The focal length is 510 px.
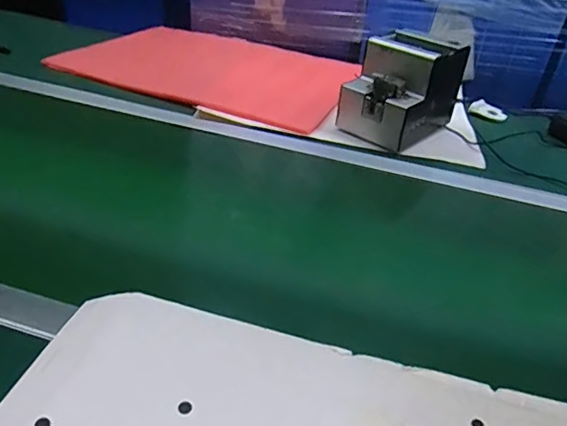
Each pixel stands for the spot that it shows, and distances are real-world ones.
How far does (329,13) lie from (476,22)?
31.5 cm

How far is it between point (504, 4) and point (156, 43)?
0.752m

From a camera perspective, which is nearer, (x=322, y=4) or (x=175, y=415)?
(x=175, y=415)

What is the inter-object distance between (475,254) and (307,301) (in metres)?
0.415

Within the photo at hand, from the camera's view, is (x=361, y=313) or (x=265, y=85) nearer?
(x=265, y=85)

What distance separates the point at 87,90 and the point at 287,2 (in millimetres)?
514

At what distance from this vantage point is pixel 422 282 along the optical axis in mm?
1231

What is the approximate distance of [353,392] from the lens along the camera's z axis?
16.47 inches

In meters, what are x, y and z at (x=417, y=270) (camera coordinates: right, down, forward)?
(0.324, 0.139, 1.235)

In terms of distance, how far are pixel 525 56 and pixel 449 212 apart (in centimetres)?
37.3

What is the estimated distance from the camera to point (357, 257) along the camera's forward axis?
1.258 meters

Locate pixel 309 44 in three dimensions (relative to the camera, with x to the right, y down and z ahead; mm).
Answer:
(62, -395, 1192)

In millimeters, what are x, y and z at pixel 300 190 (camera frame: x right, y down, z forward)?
(42, -54, 1226)

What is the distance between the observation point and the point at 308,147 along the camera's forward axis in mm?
800

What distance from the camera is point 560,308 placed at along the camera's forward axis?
3.549ft

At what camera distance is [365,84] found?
81.9 centimetres

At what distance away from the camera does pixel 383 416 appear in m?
0.404

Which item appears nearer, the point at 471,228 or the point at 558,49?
the point at 558,49

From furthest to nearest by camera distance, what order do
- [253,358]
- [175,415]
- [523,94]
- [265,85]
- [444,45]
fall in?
[523,94] → [265,85] → [444,45] → [253,358] → [175,415]

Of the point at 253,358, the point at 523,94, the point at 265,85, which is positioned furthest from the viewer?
the point at 523,94

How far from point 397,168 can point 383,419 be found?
0.461m

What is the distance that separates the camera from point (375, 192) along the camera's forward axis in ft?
4.009

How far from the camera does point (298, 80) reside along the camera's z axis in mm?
1018
